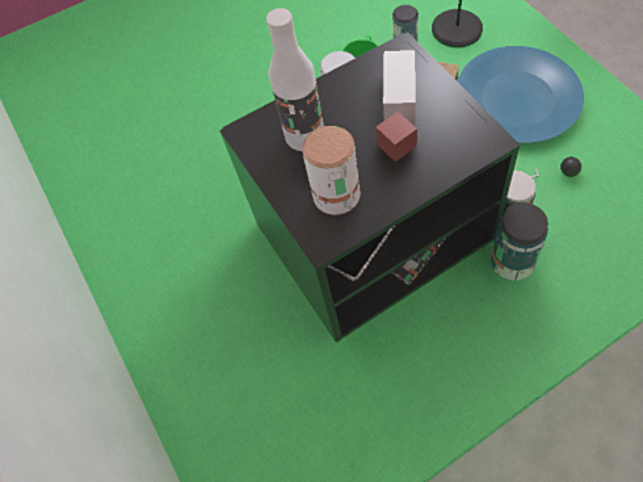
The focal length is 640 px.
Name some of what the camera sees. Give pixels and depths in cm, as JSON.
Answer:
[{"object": "plate", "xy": [525, 91], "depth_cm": 132.2}, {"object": "cube", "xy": [396, 135], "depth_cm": 89.9}, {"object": "can", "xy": [332, 170], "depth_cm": 79.8}, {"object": "jar", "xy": [518, 241], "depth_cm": 100.7}]

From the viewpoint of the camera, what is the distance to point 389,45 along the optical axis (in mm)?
1040

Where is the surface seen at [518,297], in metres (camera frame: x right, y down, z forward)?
(0.347, 0.099, 1.114)

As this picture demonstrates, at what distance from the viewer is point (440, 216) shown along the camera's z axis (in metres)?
1.036

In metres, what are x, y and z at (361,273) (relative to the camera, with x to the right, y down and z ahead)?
(0.063, 0.051, 1.004)

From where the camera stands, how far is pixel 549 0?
2493 mm

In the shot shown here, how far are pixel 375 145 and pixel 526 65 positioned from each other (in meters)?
0.592

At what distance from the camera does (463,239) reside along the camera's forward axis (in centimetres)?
116.5

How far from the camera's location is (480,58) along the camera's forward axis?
4.448ft

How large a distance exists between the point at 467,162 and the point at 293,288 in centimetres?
41.8

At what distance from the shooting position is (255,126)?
0.989 m

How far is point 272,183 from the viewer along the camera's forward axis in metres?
0.936

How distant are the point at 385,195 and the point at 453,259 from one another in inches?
11.88

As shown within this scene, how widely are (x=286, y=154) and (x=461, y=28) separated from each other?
2.222 ft

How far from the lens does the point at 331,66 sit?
1.231 metres
